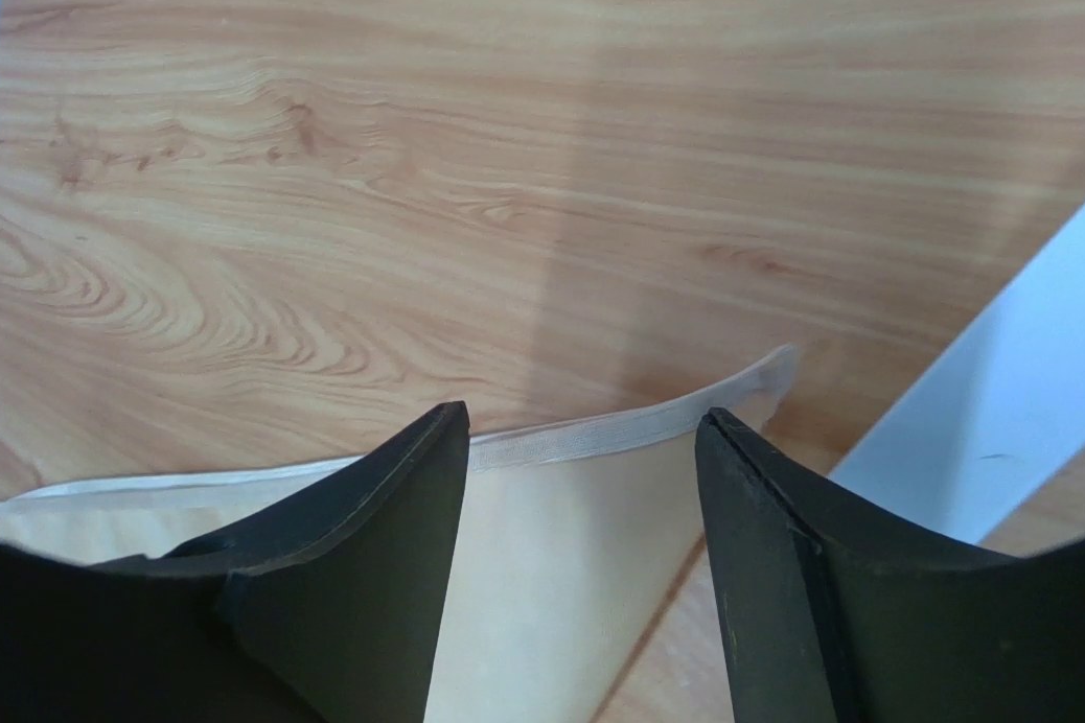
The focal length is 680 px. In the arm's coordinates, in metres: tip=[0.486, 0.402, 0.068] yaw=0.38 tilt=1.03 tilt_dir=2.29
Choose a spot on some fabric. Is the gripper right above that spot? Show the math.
Fabric: at (582, 510)
Spot straight below the gripper: (656, 414)
Offset right in the image ≈ -0.024 m
Offset up in the image ≈ -0.029 m
Image right, in the arm's axes = (cos(yaw), sin(yaw)) = (cos(0.38), sin(0.38)) = (0.929, 0.371)
Image up, in the arm's axes = (-sin(yaw), cos(yaw)) = (-0.371, 0.929)
Move = offset right · image right + offset up · image up = -0.024 · (0.929, 0.371) + (-0.029) · (-0.371, 0.929) = (-0.012, -0.036) m
Target = tip + move = (0.486, 0.402) + (-0.012, -0.036) = (0.474, 0.366) m
Distance to move = √((-0.012)² + (-0.036)²) = 0.038 m
Lined up (within 0.02 m)? 0.038 ≥ 0.02, so no
